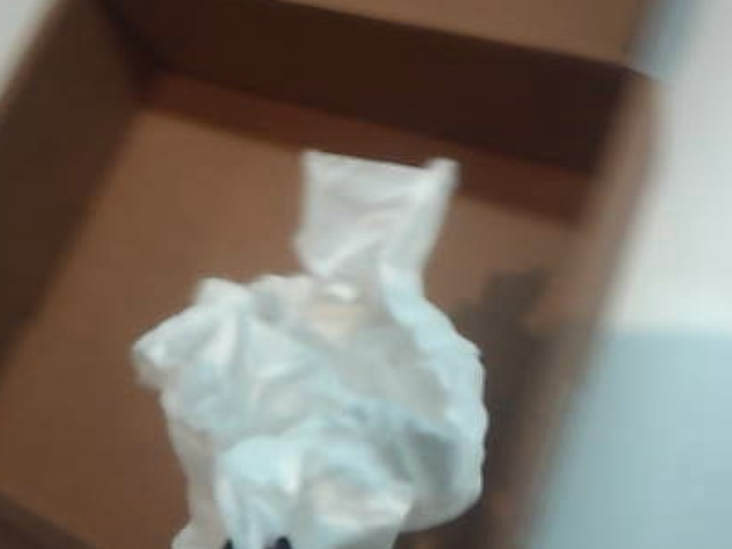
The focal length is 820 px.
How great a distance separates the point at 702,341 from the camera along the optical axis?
0.243 m

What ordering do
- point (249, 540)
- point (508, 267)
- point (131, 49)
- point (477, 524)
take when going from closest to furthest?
point (249, 540)
point (477, 524)
point (508, 267)
point (131, 49)

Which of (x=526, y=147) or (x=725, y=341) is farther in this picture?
(x=526, y=147)

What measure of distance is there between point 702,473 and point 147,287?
192 mm

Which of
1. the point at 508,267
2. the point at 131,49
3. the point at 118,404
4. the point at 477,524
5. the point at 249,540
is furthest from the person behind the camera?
the point at 131,49

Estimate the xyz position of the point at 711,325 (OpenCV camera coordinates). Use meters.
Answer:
(0.100, 0.015, 0.244)

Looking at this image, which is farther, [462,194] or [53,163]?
[53,163]

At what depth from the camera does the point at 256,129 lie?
30.9 cm

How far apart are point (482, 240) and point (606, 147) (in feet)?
0.157

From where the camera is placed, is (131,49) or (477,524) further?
(131,49)

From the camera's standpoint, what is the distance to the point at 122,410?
28.6cm

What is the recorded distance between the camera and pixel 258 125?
309 mm

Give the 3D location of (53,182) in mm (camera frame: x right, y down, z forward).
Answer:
(-117, -34, 303)

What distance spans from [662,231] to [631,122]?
60 mm

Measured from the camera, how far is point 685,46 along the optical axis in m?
0.276

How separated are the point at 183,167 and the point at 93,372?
0.083 m

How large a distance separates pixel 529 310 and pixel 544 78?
0.234 ft

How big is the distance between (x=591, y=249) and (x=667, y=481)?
77 millimetres

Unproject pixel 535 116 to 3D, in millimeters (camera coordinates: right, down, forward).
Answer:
(50, -47, 246)

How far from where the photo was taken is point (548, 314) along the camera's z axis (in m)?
0.254

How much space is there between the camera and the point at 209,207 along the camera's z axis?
304 millimetres

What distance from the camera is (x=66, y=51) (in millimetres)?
289

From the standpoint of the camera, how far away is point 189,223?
12.00 inches
